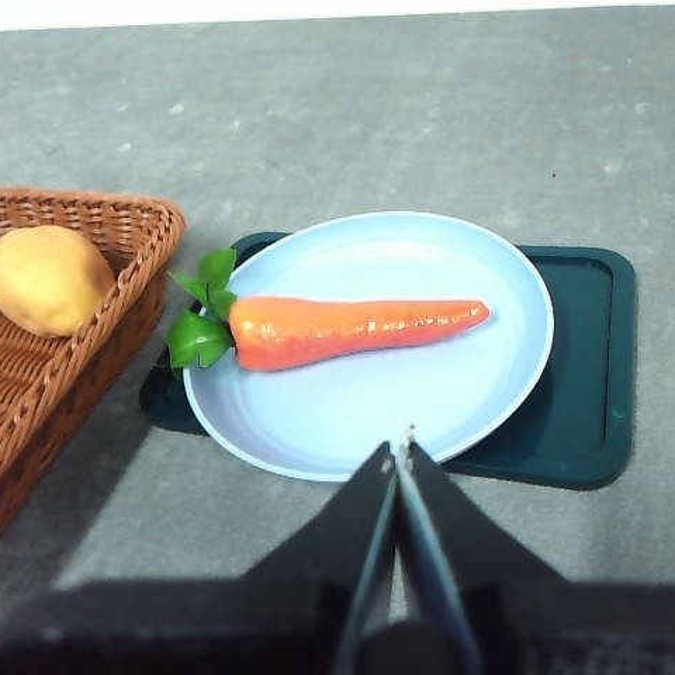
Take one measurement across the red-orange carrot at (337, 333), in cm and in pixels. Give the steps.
Real size ≈ 12.2 cm
Edges: (231, 333), (460, 333)
Apparent size = 460 − 231 = 229 px
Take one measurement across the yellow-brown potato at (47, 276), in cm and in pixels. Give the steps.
Real size ≈ 6.5 cm
Edges: (9, 320), (84, 236)
Apparent size = √((84 − 9)² + (320 − 236)²) = 113 px
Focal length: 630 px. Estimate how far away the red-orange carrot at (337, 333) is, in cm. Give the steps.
Depth = focal length × real size ÷ apparent size = 630 × 12.2 ÷ 229 = 33.6 cm
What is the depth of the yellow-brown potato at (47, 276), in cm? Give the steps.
Depth = focal length × real size ÷ apparent size = 630 × 6.5 ÷ 113 = 36.2 cm
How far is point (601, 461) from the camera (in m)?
0.295
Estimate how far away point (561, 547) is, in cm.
27.9
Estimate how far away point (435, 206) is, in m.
0.457
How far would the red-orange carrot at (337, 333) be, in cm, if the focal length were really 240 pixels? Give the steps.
Depth = focal length × real size ÷ apparent size = 240 × 12.2 ÷ 229 = 12.8 cm
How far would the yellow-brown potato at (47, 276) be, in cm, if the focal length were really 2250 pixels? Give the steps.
Depth = focal length × real size ÷ apparent size = 2250 × 6.5 ÷ 113 = 129.4 cm
